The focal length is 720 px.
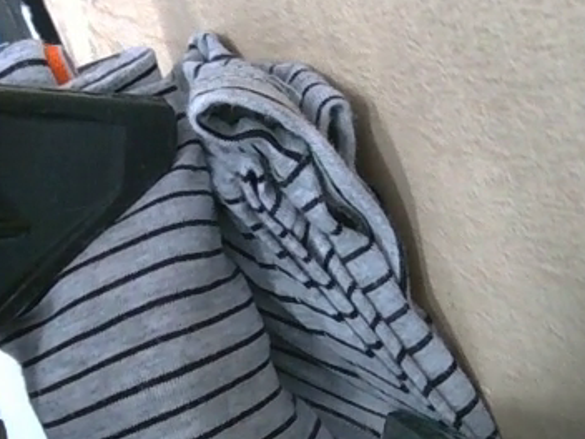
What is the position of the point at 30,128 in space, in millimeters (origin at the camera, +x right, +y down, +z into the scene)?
(-45, -15, 119)

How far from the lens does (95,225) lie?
0.129m

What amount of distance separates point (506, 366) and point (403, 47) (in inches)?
2.12

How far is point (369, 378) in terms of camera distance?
139 millimetres

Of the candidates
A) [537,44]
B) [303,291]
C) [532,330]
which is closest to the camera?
[537,44]

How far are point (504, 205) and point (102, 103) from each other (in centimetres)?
6.9

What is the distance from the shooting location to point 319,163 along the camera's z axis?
0.400 feet

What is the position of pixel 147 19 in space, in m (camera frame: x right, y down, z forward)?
(-0.035, -0.048, 0.172)

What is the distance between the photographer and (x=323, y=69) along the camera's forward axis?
0.124m

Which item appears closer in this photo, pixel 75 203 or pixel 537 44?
pixel 537 44

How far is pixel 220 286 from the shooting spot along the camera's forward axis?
0.137 meters

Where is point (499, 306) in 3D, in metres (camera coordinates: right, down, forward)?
(0.031, 0.014, 0.115)

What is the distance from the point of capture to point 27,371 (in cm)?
13.2

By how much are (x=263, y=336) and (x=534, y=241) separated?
5.9cm

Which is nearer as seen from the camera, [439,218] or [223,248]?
[439,218]

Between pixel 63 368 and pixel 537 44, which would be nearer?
pixel 537 44

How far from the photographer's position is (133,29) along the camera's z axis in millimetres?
183

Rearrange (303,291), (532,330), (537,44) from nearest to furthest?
(537,44), (532,330), (303,291)

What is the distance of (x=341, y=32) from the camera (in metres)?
0.115

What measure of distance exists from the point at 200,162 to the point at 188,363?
3.9 centimetres

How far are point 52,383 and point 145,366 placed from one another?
0.72 inches

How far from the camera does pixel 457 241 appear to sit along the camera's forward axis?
0.381 ft
